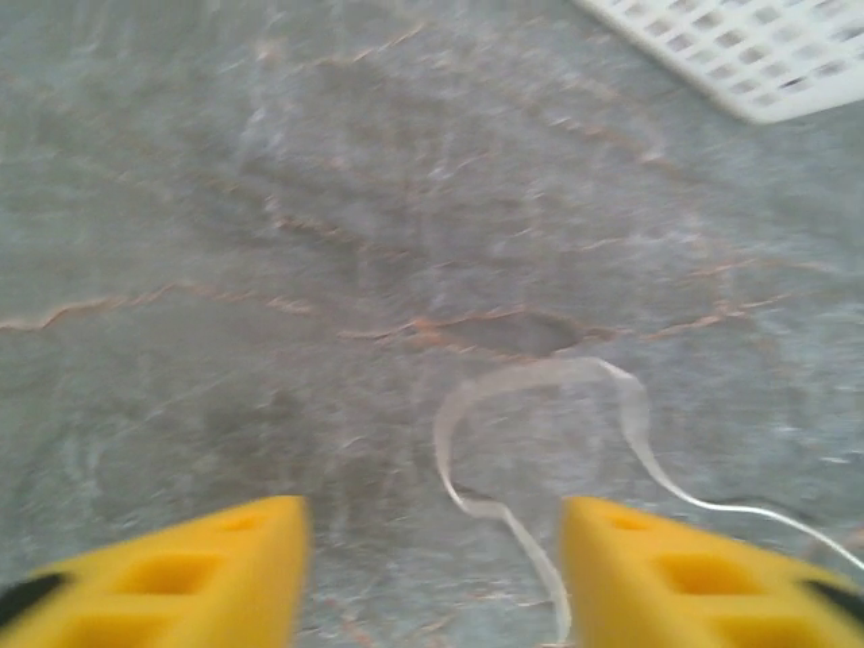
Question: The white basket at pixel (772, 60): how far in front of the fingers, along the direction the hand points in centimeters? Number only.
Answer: 14.2

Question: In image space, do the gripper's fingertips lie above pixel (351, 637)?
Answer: yes

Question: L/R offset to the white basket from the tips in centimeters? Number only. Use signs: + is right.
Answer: +12.0

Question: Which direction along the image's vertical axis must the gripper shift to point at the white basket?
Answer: up

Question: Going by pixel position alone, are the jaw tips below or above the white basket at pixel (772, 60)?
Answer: below

